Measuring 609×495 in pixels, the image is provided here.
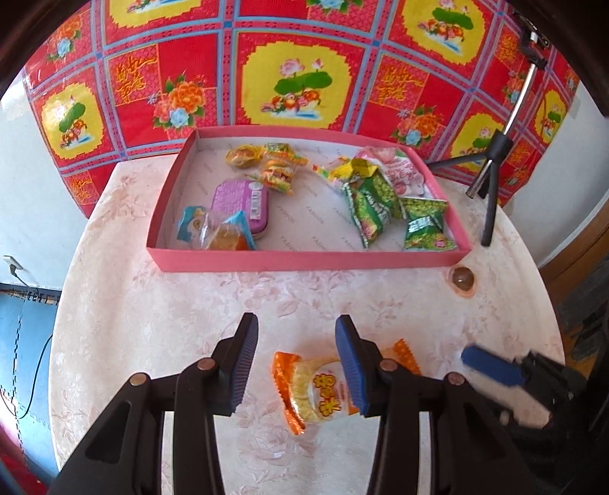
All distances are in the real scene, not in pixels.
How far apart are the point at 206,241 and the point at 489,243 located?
0.330 meters

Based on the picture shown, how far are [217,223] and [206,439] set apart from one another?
0.121 m

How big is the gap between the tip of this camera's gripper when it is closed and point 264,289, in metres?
0.044

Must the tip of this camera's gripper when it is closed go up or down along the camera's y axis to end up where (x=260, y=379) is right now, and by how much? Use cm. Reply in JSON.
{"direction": "down", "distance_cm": 4.1}

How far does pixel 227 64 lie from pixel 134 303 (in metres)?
0.235

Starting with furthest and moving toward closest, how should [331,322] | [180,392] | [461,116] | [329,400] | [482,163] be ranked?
1. [482,163]
2. [461,116]
3. [331,322]
4. [329,400]
5. [180,392]

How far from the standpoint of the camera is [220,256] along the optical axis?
0.478 ft

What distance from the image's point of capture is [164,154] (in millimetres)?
241

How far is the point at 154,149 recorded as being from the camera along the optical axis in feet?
0.757

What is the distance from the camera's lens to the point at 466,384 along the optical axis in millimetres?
57

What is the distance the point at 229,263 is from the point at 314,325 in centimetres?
7.3

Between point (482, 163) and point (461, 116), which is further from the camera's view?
point (482, 163)

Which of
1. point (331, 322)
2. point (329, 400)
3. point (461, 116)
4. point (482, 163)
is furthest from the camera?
point (482, 163)

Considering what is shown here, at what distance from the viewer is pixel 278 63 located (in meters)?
0.171

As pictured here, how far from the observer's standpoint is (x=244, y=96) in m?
0.200

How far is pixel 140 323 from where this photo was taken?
0.447 ft

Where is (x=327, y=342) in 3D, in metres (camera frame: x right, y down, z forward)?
(0.022, 0.057, 0.151)

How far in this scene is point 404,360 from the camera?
13.9cm

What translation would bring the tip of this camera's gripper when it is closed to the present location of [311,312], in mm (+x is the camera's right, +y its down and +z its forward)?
(12, 3, 31)

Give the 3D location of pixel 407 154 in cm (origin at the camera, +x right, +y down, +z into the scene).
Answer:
(15.3, -14.3, 26.5)

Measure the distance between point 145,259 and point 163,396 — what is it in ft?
0.439

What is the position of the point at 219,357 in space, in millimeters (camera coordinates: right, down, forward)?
(-30, 39, 83)

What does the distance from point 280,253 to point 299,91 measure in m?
0.185

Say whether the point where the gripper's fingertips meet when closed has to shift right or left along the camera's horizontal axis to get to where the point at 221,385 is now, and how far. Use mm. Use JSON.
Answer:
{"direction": "left", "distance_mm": 26}

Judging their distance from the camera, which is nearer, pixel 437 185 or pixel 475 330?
pixel 475 330

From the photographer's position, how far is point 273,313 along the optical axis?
0.158 metres
